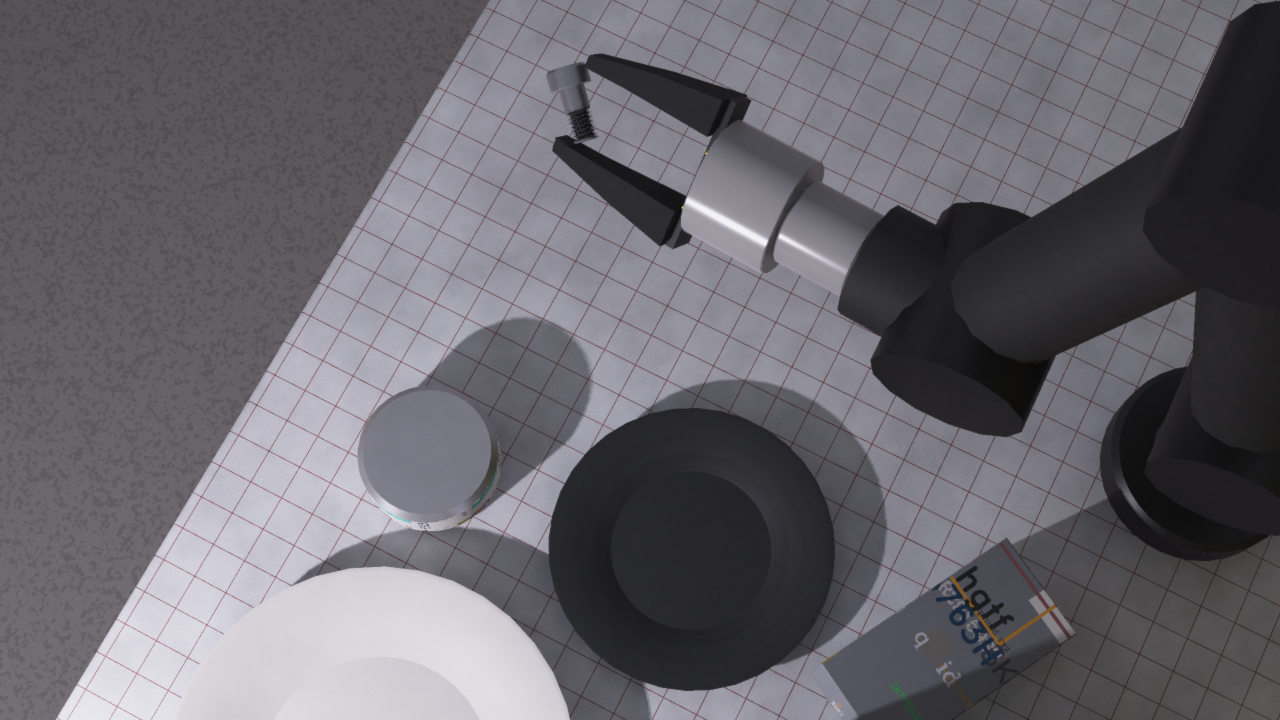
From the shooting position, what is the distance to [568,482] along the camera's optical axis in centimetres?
109.5

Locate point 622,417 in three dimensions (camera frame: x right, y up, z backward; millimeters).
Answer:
(-11, -36, -1122)

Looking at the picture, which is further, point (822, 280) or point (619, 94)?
point (619, 94)

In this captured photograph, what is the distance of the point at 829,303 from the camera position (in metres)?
1.144

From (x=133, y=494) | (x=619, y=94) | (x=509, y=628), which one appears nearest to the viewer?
(x=509, y=628)

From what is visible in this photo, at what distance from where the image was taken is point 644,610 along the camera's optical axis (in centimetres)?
108.3

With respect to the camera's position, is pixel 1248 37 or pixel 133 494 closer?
pixel 1248 37

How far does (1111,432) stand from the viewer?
109.2cm

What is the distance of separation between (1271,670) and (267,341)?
1.121 meters

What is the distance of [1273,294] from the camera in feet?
2.463

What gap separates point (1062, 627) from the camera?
1028 millimetres

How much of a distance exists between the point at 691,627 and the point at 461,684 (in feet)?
0.464

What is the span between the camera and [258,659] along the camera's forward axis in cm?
106.3

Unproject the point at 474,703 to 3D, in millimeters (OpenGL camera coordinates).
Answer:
(-98, -204, -1066)

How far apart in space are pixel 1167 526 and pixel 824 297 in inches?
9.94

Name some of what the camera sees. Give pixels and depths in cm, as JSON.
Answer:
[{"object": "bolt", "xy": [574, 98], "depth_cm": 103.9}, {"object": "can", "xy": [429, 458], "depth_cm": 107.8}]

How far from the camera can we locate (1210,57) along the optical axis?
1.195 meters

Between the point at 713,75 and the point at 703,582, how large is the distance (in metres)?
0.340
